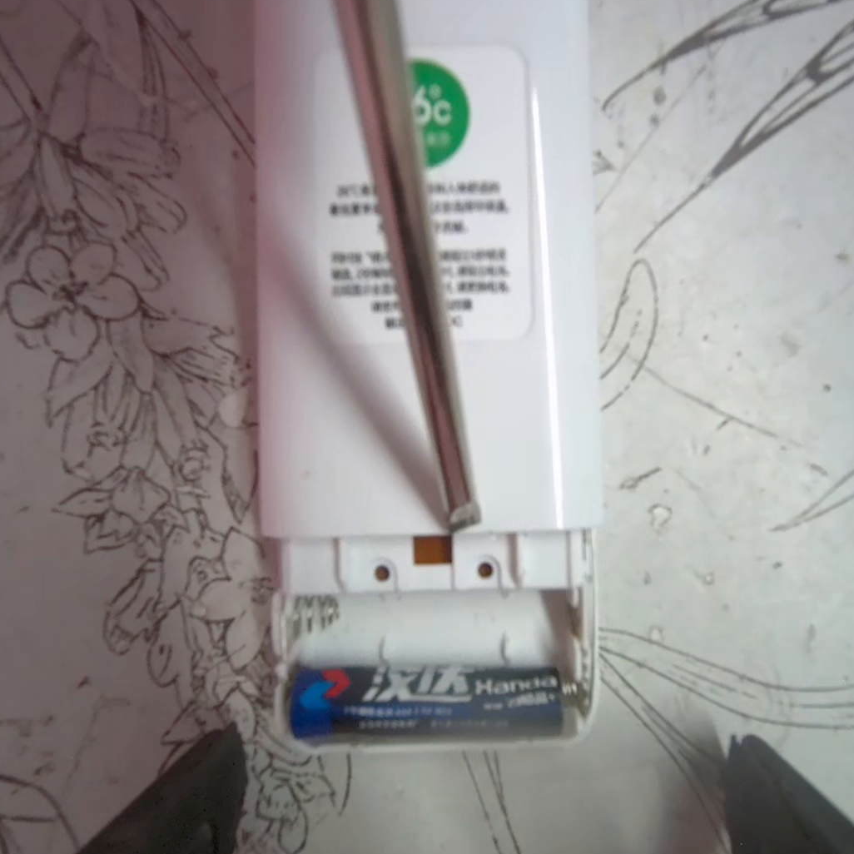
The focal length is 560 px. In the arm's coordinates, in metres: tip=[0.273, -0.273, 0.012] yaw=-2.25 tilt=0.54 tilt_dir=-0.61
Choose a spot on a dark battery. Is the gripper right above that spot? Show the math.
Dark battery: pixel (432, 700)
Spot straight below the gripper: (477, 760)
Gap right in the picture: about -0.006 m
Gap up in the picture: about 0.013 m
Picture right, in the arm's axes = (cos(yaw), sin(yaw)) = (cos(-2.25), sin(-2.25)) = (-0.628, -0.778)
Picture up, in the arm's axes = (-sin(yaw), cos(yaw)) = (0.778, -0.628)
Move = gap right * picture right + gap up * picture up = -0.006 * (-0.628, -0.778) + 0.013 * (0.778, -0.628) = (0.014, -0.003) m
Target = tip + move = (0.273, -0.273) + (0.014, -0.003) = (0.287, -0.276) m
Distance to move = sqrt(0.014^2 + (-0.003)^2) = 0.014 m
Lined up (within 0.02 m)? 0.014 < 0.02, so yes
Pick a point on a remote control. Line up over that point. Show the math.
Remote control: pixel (336, 436)
Spot straight below the gripper: (477, 760)
Gap right in the picture: about -0.021 m
Gap up in the picture: about 0.051 m
Picture right, in the arm's axes = (cos(yaw), sin(yaw)) = (cos(-2.25), sin(-2.25)) = (-0.628, -0.778)
Picture up, in the arm's axes = (-sin(yaw), cos(yaw)) = (0.778, -0.628)
Move = gap right * picture right + gap up * picture up = -0.021 * (-0.628, -0.778) + 0.051 * (0.778, -0.628) = (0.053, -0.016) m
Target = tip + move = (0.273, -0.273) + (0.053, -0.016) = (0.326, -0.289) m
Distance to move = sqrt(0.053^2 + (-0.016)^2) = 0.055 m
Lined up before moving (within 0.02 m)? 0.055 >= 0.02, so no
